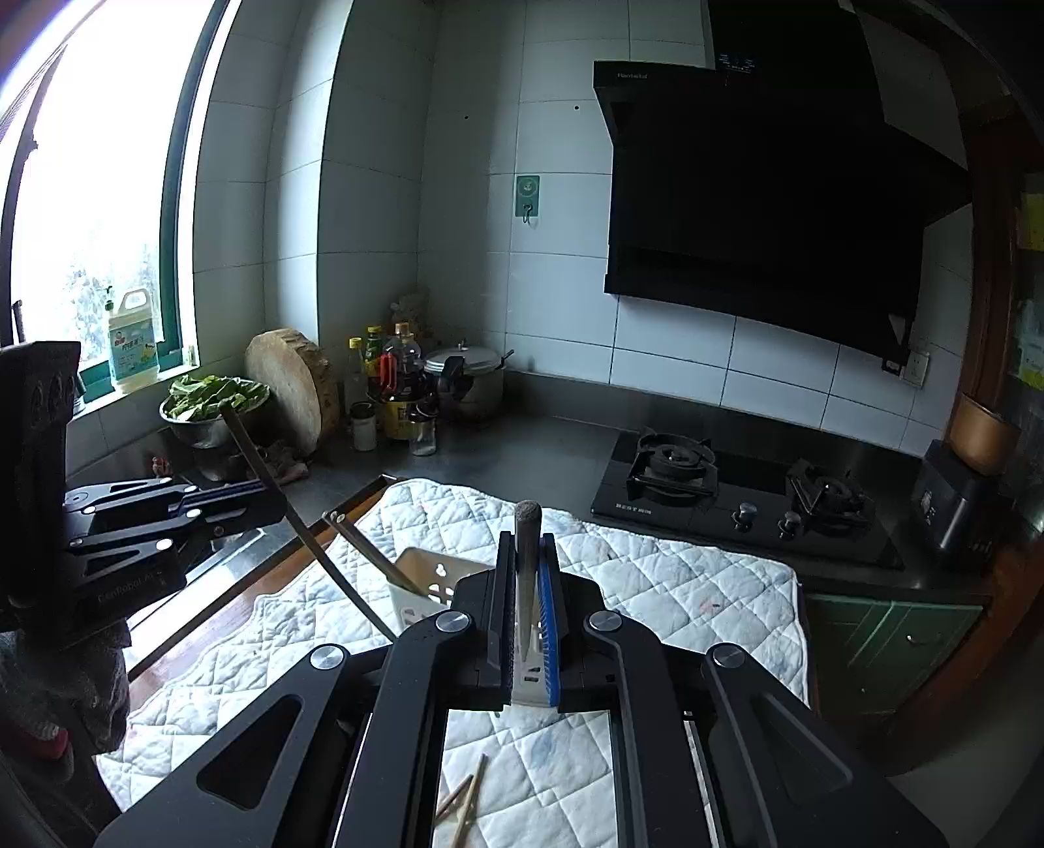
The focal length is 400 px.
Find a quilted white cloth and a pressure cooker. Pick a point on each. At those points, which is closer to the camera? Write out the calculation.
Quilted white cloth: at (549, 772), depth ≈ 28.4 cm
Pressure cooker: at (469, 372), depth ≈ 99.4 cm
Depths: 28.4 < 99.4
Closer: quilted white cloth
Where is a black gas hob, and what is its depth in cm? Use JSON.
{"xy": [669, 481], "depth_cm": 82.1}
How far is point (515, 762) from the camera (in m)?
0.293
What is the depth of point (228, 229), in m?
0.732
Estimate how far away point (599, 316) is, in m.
1.050
